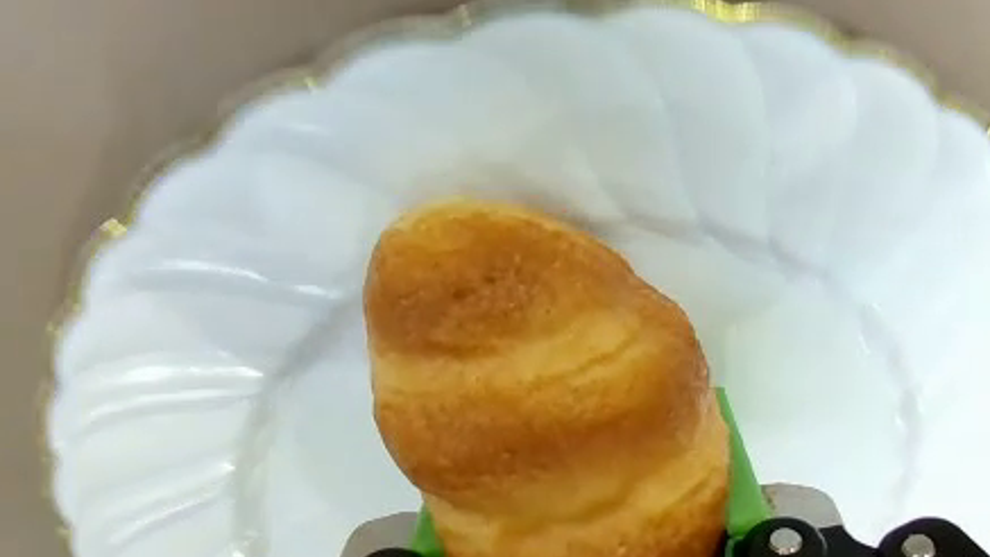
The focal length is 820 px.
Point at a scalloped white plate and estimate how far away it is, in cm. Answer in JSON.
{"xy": [871, 275], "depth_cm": 14.0}
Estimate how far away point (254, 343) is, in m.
0.14
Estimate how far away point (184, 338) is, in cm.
13.5
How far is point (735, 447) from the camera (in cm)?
12.6
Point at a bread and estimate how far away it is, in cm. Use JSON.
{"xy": [549, 415], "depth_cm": 10.3}
